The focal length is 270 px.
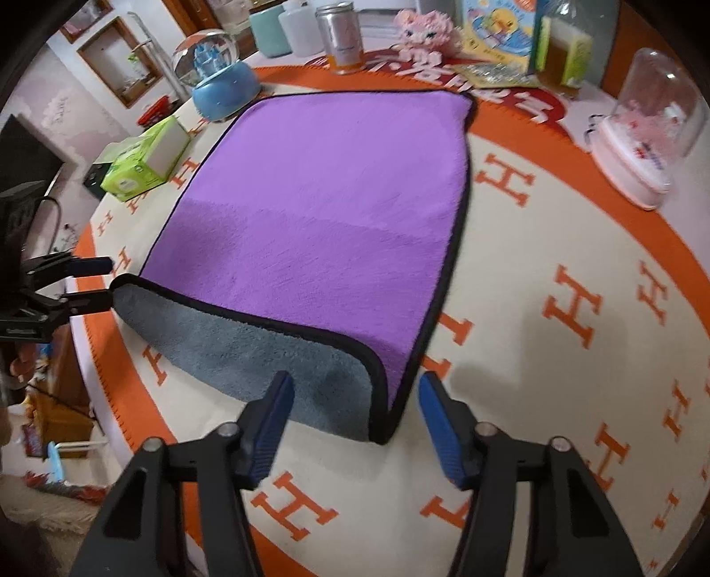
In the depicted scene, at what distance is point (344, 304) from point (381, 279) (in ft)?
0.095

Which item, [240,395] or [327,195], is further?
[327,195]

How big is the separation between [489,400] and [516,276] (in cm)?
8.4

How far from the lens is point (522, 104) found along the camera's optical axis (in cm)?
20.8

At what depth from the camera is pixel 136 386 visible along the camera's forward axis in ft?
0.649

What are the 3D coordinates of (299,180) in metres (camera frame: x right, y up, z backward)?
(-0.048, 0.107, -0.214)

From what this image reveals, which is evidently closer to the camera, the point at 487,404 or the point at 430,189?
the point at 487,404

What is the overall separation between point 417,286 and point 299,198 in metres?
0.121

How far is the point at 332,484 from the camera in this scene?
0.480 feet

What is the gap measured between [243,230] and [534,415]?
26.0cm

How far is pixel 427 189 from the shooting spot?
0.608ft

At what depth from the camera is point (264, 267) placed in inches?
7.70

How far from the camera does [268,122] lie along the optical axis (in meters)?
0.254

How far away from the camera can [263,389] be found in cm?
15.5

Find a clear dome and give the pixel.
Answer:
(643,132)

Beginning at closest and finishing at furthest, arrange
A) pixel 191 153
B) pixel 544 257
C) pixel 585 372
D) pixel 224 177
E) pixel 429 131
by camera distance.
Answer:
pixel 585 372 < pixel 544 257 < pixel 429 131 < pixel 224 177 < pixel 191 153

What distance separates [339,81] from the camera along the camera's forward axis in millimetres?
269

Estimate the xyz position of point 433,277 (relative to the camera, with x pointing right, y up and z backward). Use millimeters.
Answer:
(49, 18, -168)
